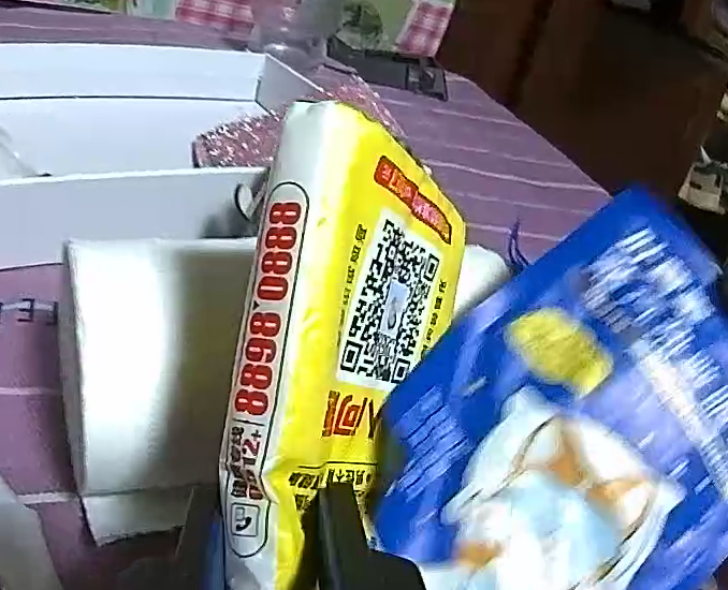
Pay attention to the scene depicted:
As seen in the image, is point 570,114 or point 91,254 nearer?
point 91,254

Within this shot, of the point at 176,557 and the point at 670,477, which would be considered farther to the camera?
the point at 670,477

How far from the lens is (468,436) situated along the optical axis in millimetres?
143

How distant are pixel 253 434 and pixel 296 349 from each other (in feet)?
0.052

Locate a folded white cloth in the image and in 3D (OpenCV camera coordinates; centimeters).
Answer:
[145,364], at (-4.8, 1.5, 13.9)

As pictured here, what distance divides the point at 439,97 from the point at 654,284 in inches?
18.92

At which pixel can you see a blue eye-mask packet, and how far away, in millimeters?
(599, 447), 148 millimeters

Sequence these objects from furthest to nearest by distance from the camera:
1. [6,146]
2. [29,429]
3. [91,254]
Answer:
[6,146], [29,429], [91,254]

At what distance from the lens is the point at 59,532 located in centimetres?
15.1

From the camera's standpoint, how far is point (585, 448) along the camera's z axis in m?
0.147

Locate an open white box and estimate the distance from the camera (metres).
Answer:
[61, 148], 0.324 metres

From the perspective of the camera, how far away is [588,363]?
6.17 inches

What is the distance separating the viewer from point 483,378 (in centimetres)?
15.0

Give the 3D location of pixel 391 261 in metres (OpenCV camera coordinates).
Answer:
(0.006, -0.007, 0.131)

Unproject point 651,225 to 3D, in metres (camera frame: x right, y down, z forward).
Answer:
(0.084, -0.021, 0.178)

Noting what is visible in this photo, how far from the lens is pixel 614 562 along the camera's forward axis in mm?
141

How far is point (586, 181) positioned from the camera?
545 millimetres

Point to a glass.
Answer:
(309, 8)

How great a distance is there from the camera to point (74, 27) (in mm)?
528

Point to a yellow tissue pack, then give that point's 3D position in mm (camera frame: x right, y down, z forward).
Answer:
(337, 321), at (-5, 5, 115)

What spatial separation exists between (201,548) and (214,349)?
6.0 cm

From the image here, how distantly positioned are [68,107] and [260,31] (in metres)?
0.229
